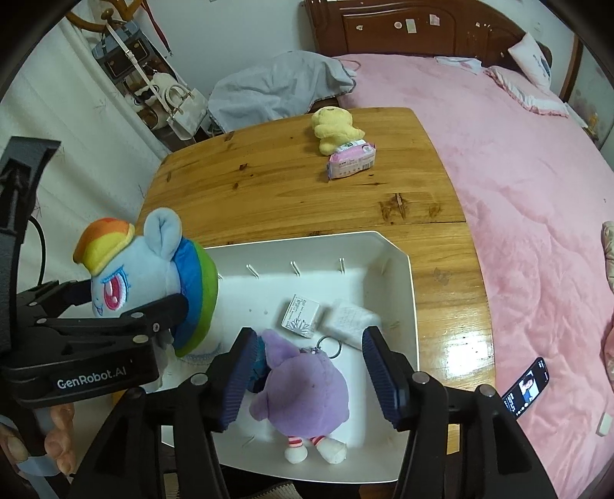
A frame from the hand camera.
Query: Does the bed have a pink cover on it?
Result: Yes, the bed has a pink cover.
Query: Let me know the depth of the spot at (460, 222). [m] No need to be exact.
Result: around 0.30 m
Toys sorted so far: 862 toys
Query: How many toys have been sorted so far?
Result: So far, 862 toys have been sorted.
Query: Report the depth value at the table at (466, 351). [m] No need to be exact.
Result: around 0.24 m
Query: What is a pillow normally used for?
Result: A pillow is normally used to support the head while resting or sleeping.
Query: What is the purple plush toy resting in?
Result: The purple plush toy is in the white tray.
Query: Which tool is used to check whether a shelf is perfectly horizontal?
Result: A spirit level
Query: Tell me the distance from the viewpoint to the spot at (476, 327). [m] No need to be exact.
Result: around 0.25 m
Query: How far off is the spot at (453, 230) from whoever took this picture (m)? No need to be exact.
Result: around 0.30 m
